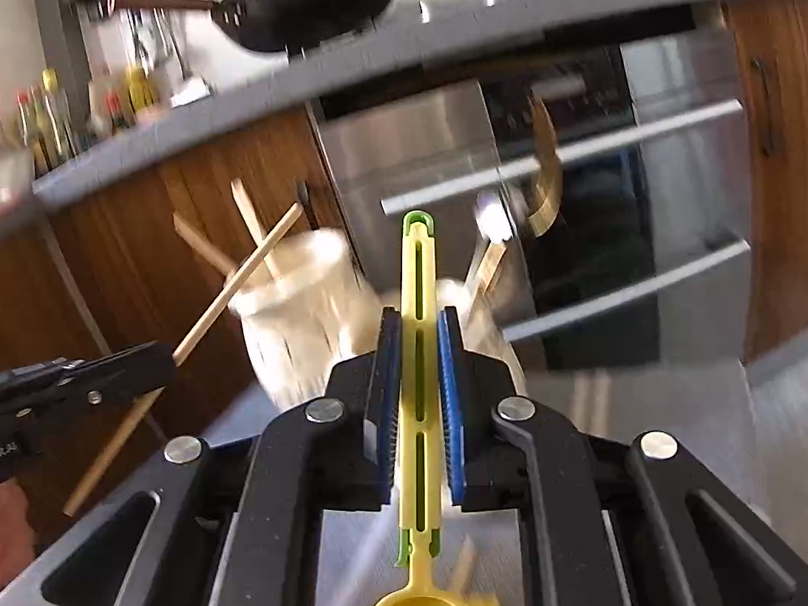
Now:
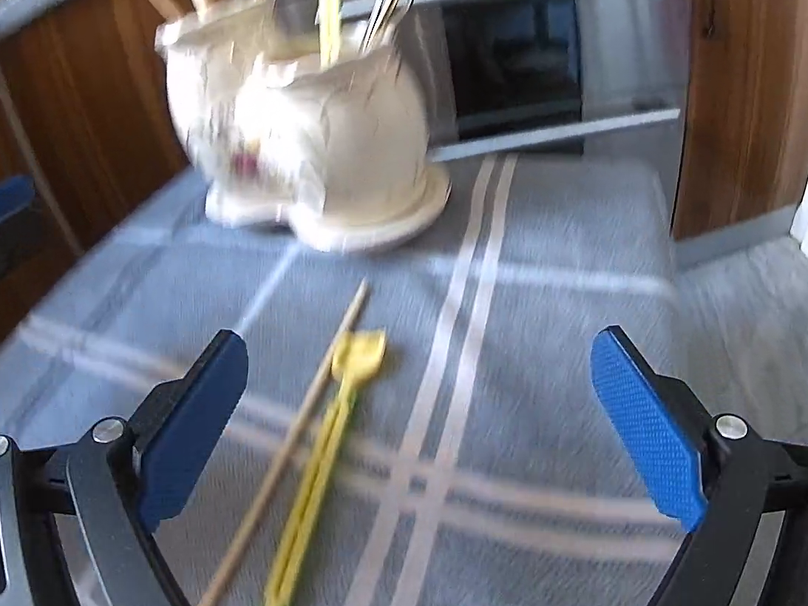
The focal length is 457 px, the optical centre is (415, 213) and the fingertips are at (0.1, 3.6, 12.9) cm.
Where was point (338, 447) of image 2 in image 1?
out of view
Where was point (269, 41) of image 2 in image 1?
[352, 304]
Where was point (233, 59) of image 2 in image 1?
[315, 329]
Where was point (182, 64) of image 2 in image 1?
[261, 334]
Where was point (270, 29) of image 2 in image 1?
[352, 289]
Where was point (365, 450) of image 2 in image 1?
out of view
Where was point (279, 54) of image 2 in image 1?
[366, 322]
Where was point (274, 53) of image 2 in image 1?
[360, 322]
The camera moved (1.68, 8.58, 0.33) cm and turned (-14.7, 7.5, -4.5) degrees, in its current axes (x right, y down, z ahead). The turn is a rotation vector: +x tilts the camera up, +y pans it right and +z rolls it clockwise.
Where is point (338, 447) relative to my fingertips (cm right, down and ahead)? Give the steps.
Same point in image 1: out of view, so can't triangulate
Estimated depth ≈ 16.4 cm
Right of the camera ≈ -3.1 cm
Down from the camera ≈ 9.4 cm
From the fingertips = (right, down, depth) - fingertips = (-3.1, 9.4, 16.4) - (0.1, 3.6, 12.9) = (-3.2, 5.8, 3.5) cm
Between the fingers? no
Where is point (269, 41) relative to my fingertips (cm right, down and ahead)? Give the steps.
Same point in image 1: (352, 304)
Lens distortion: too large to triangulate
Estimated depth ≈ 25.4 cm
Right of the camera ≈ -8.9 cm
Down from the camera ≈ -10.5 cm
From the fingertips = (right, down, depth) - fingertips = (-8.9, -10.5, 25.4) - (0.1, 3.6, 12.9) = (-9.0, -14.1, 12.5) cm
Between the fingers? no
